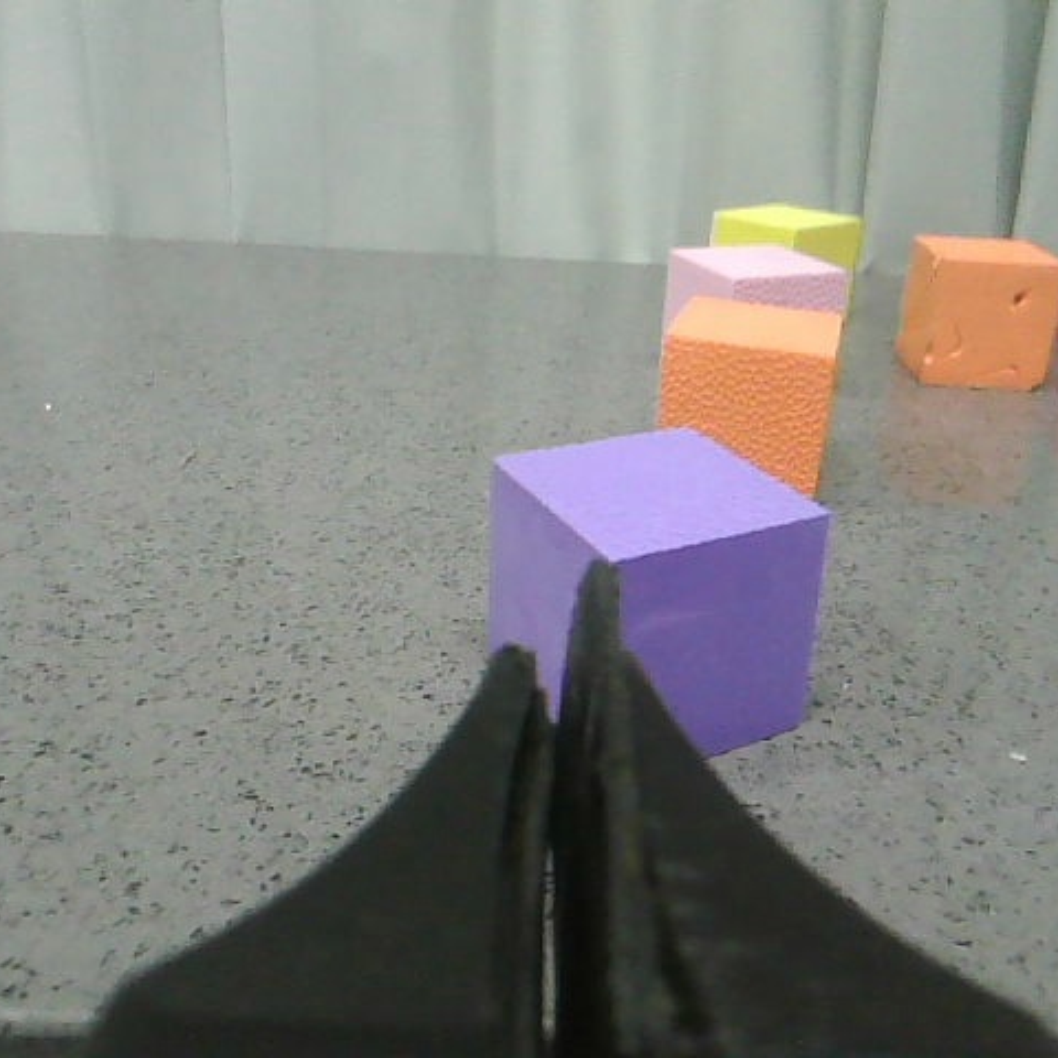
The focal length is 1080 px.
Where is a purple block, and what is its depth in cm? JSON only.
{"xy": [717, 549], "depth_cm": 23.6}
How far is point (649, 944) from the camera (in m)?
0.064
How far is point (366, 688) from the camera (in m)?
0.278
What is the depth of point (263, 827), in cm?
23.1
